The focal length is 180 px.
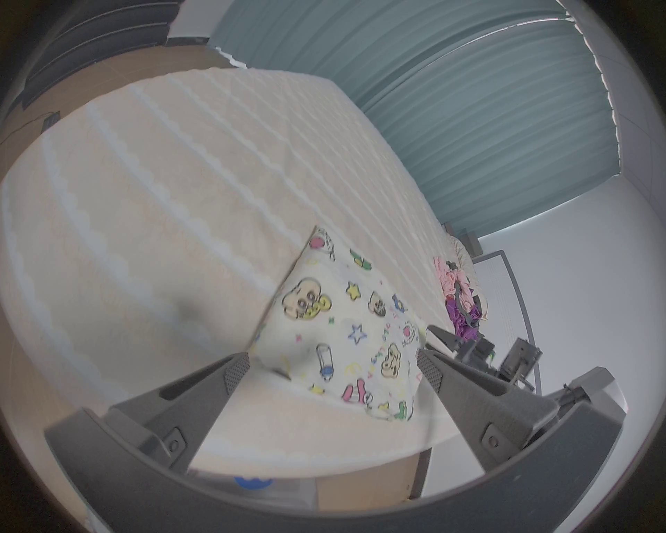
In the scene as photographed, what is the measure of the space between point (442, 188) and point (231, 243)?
1.823m

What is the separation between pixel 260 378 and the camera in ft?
0.468

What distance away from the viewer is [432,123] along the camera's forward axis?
1041mm

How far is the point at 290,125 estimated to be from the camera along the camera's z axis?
1.024 ft

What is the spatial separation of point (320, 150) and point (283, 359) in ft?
1.321

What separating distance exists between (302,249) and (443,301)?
653mm

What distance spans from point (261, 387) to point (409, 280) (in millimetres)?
418

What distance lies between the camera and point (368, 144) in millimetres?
649

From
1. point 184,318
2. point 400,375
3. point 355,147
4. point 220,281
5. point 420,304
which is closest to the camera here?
point 184,318

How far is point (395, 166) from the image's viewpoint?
0.857 m

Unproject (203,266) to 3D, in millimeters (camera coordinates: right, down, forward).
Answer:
(-117, 0, 142)

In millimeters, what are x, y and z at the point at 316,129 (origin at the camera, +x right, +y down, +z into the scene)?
(-39, -347, 387)

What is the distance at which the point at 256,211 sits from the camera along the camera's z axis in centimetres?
20.1

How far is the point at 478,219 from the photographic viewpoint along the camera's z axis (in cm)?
155.4

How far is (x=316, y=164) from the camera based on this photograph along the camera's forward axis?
1.068 ft

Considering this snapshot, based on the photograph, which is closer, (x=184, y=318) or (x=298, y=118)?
(x=184, y=318)

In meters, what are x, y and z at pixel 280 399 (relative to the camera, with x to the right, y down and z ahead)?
(-0.050, 0.128, 0.147)

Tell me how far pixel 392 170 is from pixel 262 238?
0.794m

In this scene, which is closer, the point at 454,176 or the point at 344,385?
the point at 344,385

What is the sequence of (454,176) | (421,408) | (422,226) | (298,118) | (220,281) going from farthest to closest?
1. (454,176)
2. (422,226)
3. (298,118)
4. (421,408)
5. (220,281)

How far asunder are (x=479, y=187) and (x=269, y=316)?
1.965 metres

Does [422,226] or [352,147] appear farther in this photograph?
[422,226]

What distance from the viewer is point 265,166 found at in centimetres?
23.3
